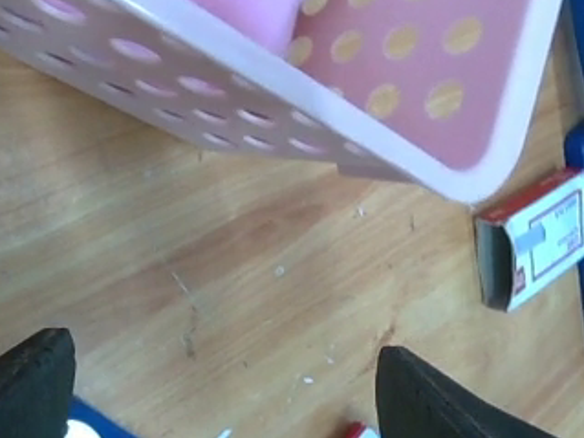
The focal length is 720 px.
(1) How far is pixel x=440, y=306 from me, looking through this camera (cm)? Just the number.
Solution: 28.2
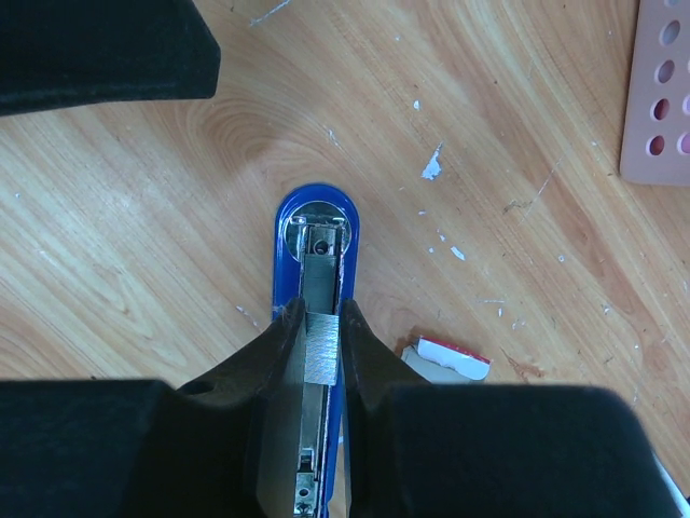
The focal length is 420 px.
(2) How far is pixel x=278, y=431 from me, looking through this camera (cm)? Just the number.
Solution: 7.8
